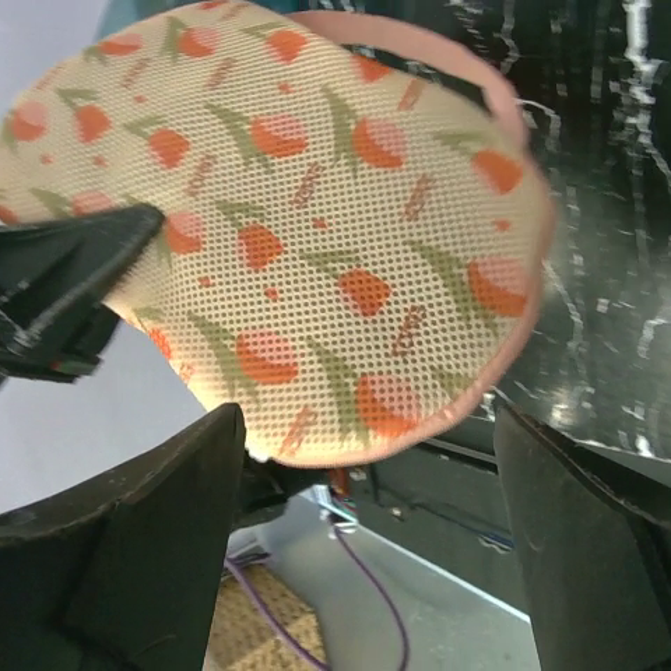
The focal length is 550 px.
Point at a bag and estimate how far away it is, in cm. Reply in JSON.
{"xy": [336, 280], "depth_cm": 23.5}
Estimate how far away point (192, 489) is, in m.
0.10
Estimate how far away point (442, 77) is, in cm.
30.1
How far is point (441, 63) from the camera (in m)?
0.30
